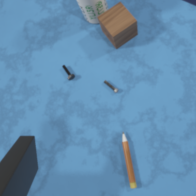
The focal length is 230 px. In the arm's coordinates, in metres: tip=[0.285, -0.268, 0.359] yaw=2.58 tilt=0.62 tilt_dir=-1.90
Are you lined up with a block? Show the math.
Block: pixel (118, 25)
Spot straight below the gripper: (138, 149)
Gap right in the picture: about -0.025 m
Gap up in the picture: about 0.211 m
Picture right, in the arm's axes = (cos(yaw), sin(yaw)) = (cos(2.58), sin(2.58)) = (-0.846, 0.533)
Picture up, in the arm's axes = (-sin(yaw), cos(yaw)) = (-0.533, -0.846)
Move = gap right * picture right + gap up * picture up = -0.025 * (-0.846, 0.533) + 0.211 * (-0.533, -0.846) = (-0.091, -0.192) m
Target = tip + move = (0.285, -0.268) + (-0.091, -0.192) = (0.194, -0.460) m
Distance to move = sqrt((-0.091)^2 + (-0.192)^2) = 0.212 m
Lined up (within 0.02 m)? 0.212 >= 0.02, so no
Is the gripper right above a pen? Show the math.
Pen: pixel (129, 162)
Spot straight below the gripper: (138, 149)
Gap right in the picture: about -0.017 m
Gap up in the picture: about -0.019 m
Picture right, in the arm's axes = (cos(yaw), sin(yaw)) = (cos(2.58), sin(2.58)) = (-0.846, 0.533)
Picture up, in the arm's axes = (-sin(yaw), cos(yaw)) = (-0.533, -0.846)
Move = gap right * picture right + gap up * picture up = -0.017 * (-0.846, 0.533) + (-0.019) * (-0.533, -0.846) = (0.025, 0.007) m
Target = tip + move = (0.285, -0.268) + (0.025, 0.007) = (0.310, -0.261) m
Distance to move = sqrt(0.025^2 + 0.007^2) = 0.026 m
Lined up (within 0.02 m)? 0.026 >= 0.02, so no
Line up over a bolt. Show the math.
Bolt: pixel (111, 86)
Spot straight below the gripper: (138, 149)
Gap right in the picture: about -0.045 m
Gap up in the picture: about 0.111 m
Picture right, in the arm's axes = (cos(yaw), sin(yaw)) = (cos(2.58), sin(2.58)) = (-0.846, 0.533)
Picture up, in the arm's axes = (-sin(yaw), cos(yaw)) = (-0.533, -0.846)
Move = gap right * picture right + gap up * picture up = -0.045 * (-0.846, 0.533) + 0.111 * (-0.533, -0.846) = (-0.021, -0.118) m
Target = tip + move = (0.285, -0.268) + (-0.021, -0.118) = (0.264, -0.386) m
Distance to move = sqrt((-0.021)^2 + (-0.118)^2) = 0.120 m
Lined up before the move (within 0.02 m)? 0.120 >= 0.02, so no
